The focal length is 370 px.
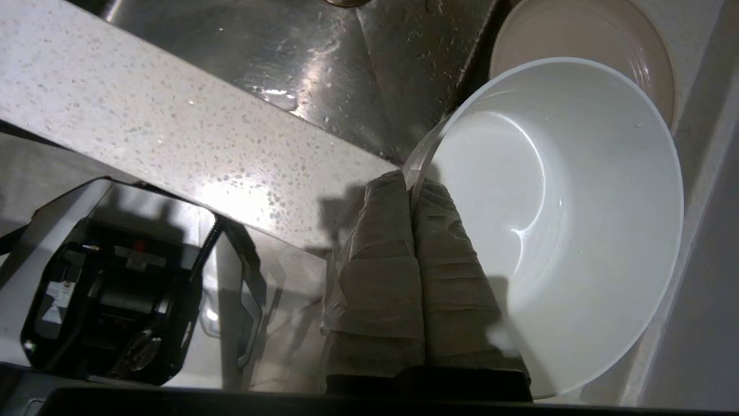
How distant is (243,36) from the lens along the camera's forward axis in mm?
509

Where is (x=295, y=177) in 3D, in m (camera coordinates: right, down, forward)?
(-0.062, -0.026, 0.305)

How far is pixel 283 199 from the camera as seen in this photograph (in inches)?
11.90

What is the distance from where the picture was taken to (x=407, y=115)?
0.55 metres

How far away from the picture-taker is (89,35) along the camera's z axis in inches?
10.88

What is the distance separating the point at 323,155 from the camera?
12.18 inches

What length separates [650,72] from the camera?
361 millimetres

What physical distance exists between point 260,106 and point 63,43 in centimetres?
14.6

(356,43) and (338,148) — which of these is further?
(356,43)

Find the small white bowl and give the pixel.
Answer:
(577,203)

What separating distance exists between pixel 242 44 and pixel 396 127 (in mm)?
242

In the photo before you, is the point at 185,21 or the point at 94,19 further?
the point at 185,21

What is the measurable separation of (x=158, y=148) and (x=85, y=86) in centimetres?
6.8

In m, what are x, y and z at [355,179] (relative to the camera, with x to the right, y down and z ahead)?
(-0.013, -0.025, 0.312)

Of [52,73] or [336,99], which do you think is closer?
[52,73]

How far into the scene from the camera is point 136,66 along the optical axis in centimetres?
28.3

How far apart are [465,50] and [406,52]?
94mm

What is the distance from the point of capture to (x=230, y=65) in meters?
0.50
